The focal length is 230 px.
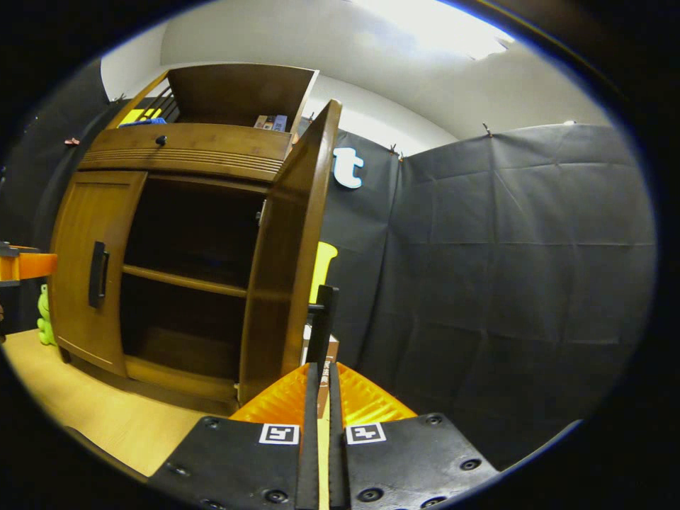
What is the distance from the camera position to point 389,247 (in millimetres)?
1182

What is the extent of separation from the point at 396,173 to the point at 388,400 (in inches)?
55.00

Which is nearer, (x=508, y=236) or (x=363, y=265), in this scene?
(x=508, y=236)

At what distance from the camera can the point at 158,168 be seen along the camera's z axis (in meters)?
0.320

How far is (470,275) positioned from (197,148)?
37.95 inches

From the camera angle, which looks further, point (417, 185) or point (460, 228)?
point (417, 185)

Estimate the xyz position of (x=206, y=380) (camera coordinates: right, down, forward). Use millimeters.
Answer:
(-335, 366, 424)

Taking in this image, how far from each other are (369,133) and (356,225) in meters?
0.780

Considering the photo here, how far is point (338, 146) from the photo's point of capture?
45.38 inches

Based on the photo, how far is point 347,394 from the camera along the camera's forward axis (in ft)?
0.295

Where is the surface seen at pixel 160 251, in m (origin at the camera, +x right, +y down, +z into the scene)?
(-0.586, -0.019, 0.575)

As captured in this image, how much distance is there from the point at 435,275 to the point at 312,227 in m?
0.896

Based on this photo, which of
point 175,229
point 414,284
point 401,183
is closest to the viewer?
point 175,229

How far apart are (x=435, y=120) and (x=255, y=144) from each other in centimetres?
267.3

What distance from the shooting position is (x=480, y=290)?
2.364 ft

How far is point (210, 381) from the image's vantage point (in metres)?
0.425

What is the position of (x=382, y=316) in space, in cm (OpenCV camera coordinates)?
(21.5, 34.6, 108.6)

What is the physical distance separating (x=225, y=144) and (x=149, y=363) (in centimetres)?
64.5

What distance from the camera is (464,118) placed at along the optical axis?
1.899 metres

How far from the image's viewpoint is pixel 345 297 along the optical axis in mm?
1113

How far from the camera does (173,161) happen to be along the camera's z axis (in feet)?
1.093

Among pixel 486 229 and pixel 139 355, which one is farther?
pixel 486 229

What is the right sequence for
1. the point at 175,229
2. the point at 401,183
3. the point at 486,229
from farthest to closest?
the point at 401,183 > the point at 486,229 > the point at 175,229
